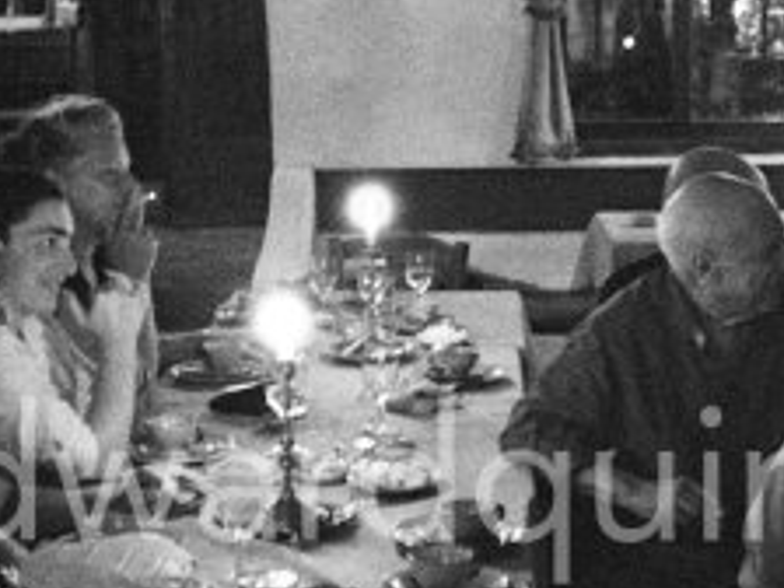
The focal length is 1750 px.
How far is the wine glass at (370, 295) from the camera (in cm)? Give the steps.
Edges: (373, 251), (373, 339)
Real size ≈ 23.1 cm
Size in pixels = 339 - 251 = 88 px
Distance from the camera = focal length · real size / size in pixels = 1750 · 23.1 / 88 = 459.4 cm
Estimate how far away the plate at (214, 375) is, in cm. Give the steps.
Edges: (164, 370), (265, 378)
Real size ≈ 25.0 cm
Size in pixels = √((265 - 164)² + (378 - 370)²) = 101 px
Distance from the camera = focal length · real size / size in pixels = 1750 · 25.0 / 101 = 433.2 cm
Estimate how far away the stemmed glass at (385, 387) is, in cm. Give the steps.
Edges: (385, 344), (377, 444)
Real size ≈ 23.7 cm
Size in pixels = √((385 - 377)² + (444 - 344)²) = 100 px
Distance from the camera = focal length · real size / size in pixels = 1750 · 23.7 / 100 = 414.8 cm
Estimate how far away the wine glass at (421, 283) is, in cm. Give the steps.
Edges: (421, 250), (414, 321)
Real size ≈ 19.4 cm
Size in pixels = √((421 - 414)² + (321 - 250)²) = 71 px
Distance from the camera = focal length · real size / size in pixels = 1750 · 19.4 / 71 = 478.2 cm
